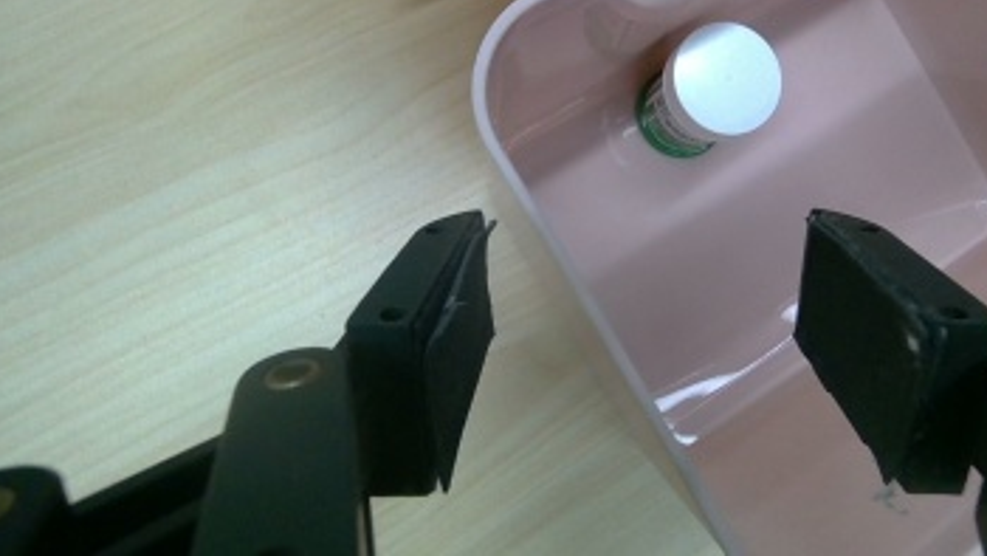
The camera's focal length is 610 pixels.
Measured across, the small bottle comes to 1.5 in.
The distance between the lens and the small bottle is 8.3 in.
